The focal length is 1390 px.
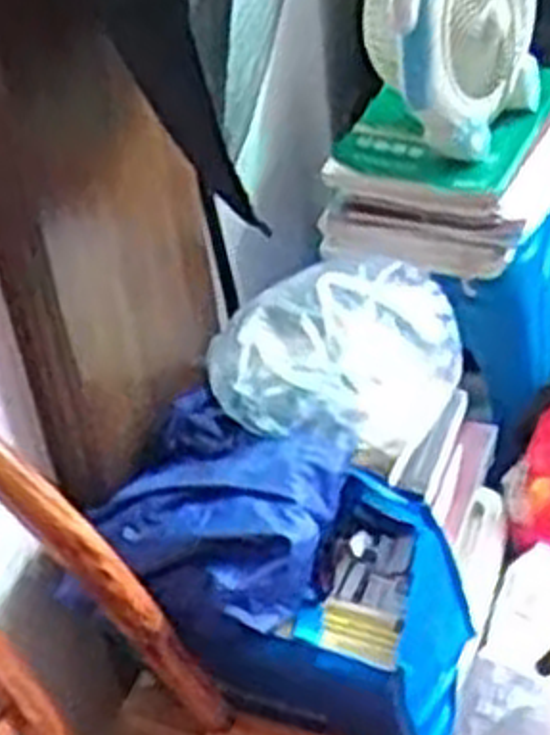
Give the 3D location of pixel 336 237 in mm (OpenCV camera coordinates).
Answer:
(69, -145, 1563)

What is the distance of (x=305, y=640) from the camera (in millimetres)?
1199

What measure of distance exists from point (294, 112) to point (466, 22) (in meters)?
0.284

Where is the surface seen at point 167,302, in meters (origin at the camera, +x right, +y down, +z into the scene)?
(-0.104, -0.063, 1.361)

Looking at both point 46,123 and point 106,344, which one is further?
point 106,344

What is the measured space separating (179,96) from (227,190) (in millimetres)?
82

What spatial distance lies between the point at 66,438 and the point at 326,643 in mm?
301

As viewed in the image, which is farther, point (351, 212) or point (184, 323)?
point (351, 212)

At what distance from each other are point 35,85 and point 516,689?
74.4 centimetres

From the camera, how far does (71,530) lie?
1.126 metres

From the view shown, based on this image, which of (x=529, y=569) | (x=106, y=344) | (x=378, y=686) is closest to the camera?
(x=378, y=686)

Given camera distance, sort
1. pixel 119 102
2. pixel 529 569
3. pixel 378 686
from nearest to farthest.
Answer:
pixel 119 102 → pixel 378 686 → pixel 529 569

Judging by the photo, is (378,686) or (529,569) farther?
(529,569)

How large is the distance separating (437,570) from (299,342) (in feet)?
0.843

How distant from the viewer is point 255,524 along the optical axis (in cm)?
121.9

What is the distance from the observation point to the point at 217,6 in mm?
1124

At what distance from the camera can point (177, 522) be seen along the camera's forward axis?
1236 mm

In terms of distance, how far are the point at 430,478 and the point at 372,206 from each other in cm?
32.8

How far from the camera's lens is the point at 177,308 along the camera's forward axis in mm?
1382

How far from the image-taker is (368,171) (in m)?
1.517

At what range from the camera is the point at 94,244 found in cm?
121.4

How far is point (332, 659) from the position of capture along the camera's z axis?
3.860 feet

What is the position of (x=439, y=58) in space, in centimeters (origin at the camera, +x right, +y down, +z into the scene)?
(16.1, -30.0, 136.2)
